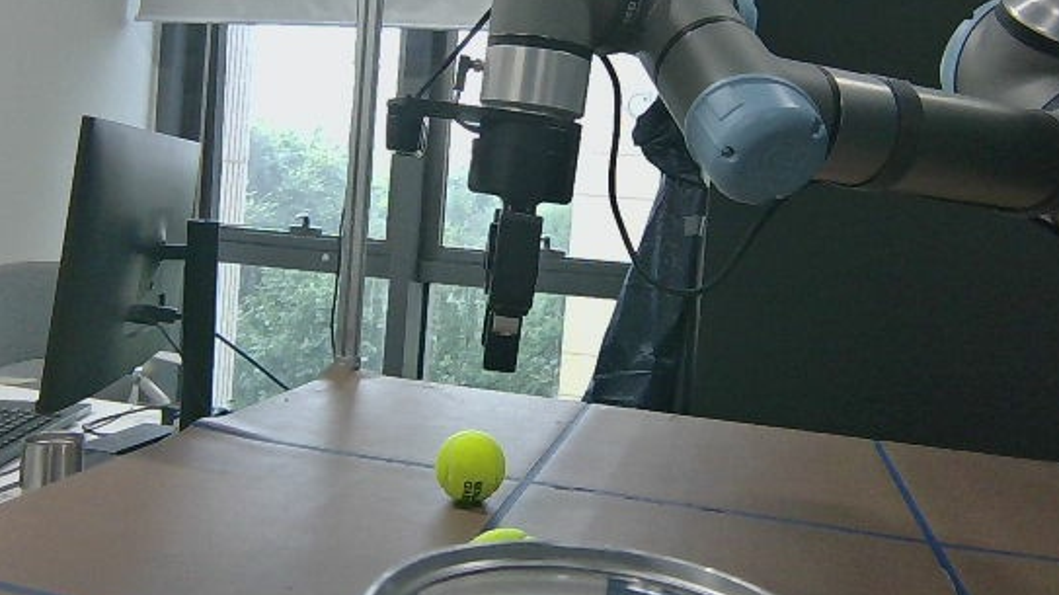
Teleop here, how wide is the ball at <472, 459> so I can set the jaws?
The width across the ball at <472, 459> works out to 6.5 cm.
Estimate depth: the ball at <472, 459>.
The estimated depth of the ball at <472, 459> from the camera is 84.9 cm.
